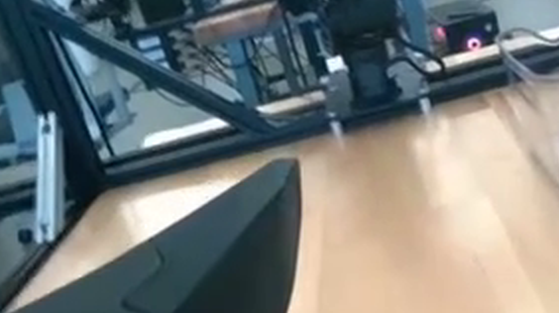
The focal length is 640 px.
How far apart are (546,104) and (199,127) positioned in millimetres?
448

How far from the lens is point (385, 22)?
2.379 ft

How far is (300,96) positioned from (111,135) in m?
0.258

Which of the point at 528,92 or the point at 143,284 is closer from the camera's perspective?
the point at 143,284

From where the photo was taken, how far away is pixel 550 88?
67.6 cm

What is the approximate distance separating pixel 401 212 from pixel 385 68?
0.263m

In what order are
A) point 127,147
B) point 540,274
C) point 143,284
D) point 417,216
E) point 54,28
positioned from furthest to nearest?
1. point 127,147
2. point 54,28
3. point 417,216
4. point 540,274
5. point 143,284

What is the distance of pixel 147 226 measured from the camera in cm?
68.2

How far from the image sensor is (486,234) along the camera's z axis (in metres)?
0.460

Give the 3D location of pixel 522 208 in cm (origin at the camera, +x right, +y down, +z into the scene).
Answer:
(18.5, 4.1, 47.3)

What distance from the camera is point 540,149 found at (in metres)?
0.551

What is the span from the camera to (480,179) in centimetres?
53.8

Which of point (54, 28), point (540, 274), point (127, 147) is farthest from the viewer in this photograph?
point (127, 147)

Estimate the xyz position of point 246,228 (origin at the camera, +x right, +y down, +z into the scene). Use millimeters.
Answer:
(-3, 8, 79)

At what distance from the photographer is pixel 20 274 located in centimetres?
67.1

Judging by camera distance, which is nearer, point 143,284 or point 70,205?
point 143,284

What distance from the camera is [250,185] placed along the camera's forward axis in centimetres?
9.4

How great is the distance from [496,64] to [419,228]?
0.361 m

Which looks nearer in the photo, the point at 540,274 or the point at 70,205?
the point at 540,274

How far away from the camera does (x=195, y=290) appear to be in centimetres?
6.6

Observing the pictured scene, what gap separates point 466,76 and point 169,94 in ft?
1.154

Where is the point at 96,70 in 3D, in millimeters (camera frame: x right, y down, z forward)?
(-216, -106, 820)

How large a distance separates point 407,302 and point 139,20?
187.4 centimetres
